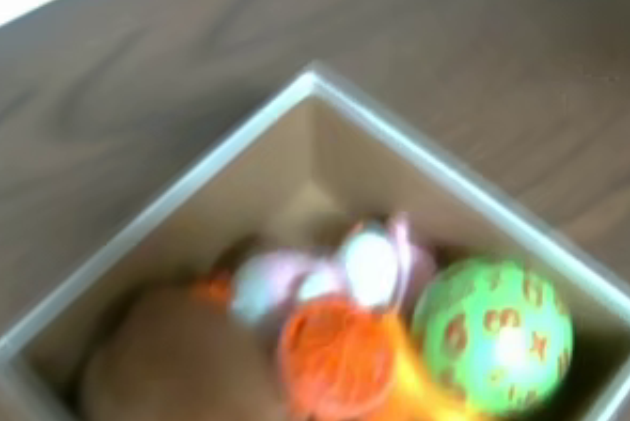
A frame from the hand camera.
Operator: Someone behind the camera has a finger on the orange ball at x=334, y=362. Should I tell them to slide it left or right to reach the green ball at x=496, y=334?
A) left
B) right
Robot: B) right
Operator: Pulling a string tight with the green ball at x=496, y=334 as the anchor and the orange ball at x=334, y=362 as the far end, which way does it stretch in the image, right or left?
A) right
B) left
Robot: B) left
